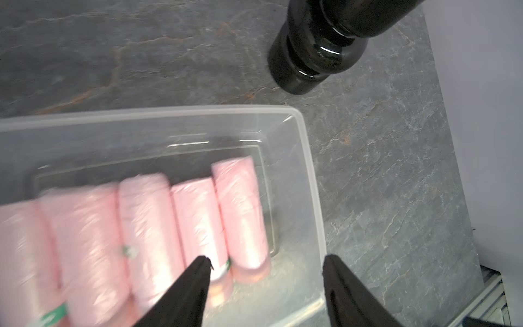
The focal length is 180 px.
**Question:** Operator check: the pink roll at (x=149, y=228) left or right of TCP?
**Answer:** Left.

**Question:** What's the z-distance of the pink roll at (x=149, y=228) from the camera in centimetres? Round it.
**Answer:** About 17 cm.

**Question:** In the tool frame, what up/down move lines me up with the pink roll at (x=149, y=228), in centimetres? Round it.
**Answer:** 4 cm down.

